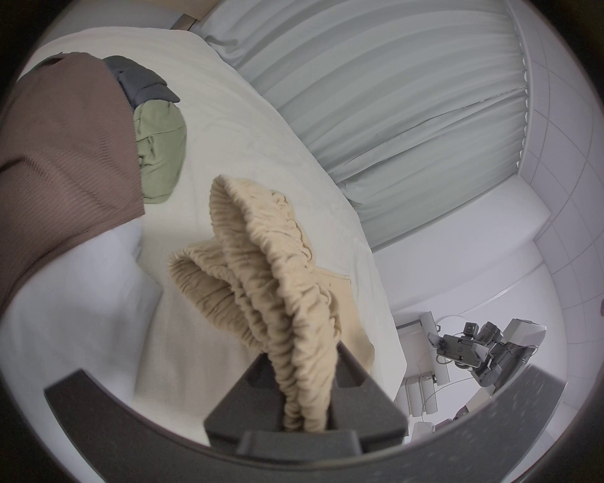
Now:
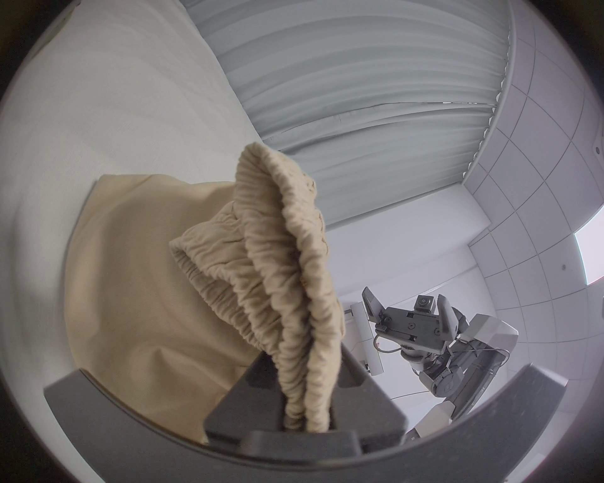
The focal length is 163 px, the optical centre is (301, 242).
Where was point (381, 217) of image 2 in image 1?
[444, 223]
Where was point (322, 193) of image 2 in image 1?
[385, 210]
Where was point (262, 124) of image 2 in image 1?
[325, 159]
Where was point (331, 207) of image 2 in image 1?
[395, 221]
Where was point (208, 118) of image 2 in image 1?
[306, 183]
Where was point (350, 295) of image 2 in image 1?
[418, 305]
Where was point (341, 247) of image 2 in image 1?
[408, 258]
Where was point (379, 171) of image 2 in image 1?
[436, 180]
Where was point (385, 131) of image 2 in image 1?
[435, 143]
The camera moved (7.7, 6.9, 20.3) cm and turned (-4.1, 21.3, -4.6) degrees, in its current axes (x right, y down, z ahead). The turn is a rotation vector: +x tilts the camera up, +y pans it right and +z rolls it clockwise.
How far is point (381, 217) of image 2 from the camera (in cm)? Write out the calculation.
Match in image 1: (444, 223)
Lens distortion: too large to triangulate
Depth ≈ 198.7 cm
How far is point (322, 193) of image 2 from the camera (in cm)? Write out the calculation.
Match in image 1: (385, 210)
Lens distortion: too large to triangulate
Depth ≈ 158.6 cm
